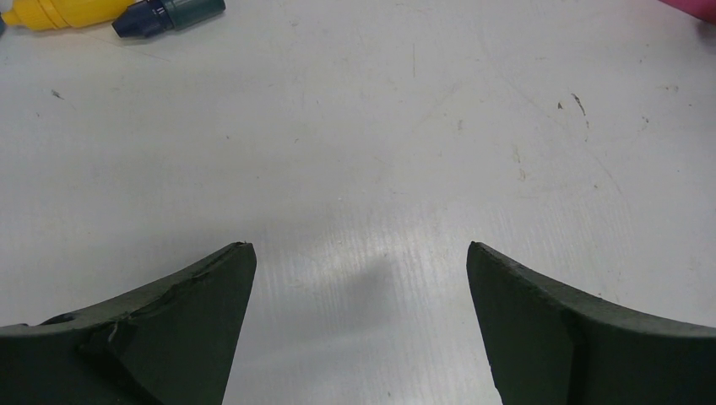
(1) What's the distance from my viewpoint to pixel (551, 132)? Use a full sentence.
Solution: Seen from the camera, pixel (551, 132) lies at a depth of 24.7 cm.
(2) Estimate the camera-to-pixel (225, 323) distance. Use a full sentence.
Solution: Relative to the camera, pixel (225, 323) sits at a depth of 11.9 cm.
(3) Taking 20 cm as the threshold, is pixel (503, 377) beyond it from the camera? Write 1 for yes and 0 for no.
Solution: 0
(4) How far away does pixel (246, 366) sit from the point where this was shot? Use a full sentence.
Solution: The depth of pixel (246, 366) is 18.7 cm.
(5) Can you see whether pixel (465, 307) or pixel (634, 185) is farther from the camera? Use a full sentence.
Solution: Between pixel (465, 307) and pixel (634, 185), the greater distance from the camera belongs to pixel (634, 185).
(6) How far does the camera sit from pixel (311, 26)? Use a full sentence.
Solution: Looking through the camera, pixel (311, 26) is about 22.7 cm away.
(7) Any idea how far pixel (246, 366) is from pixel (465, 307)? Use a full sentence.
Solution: From pixel (246, 366) to pixel (465, 307) it is 12.5 cm.
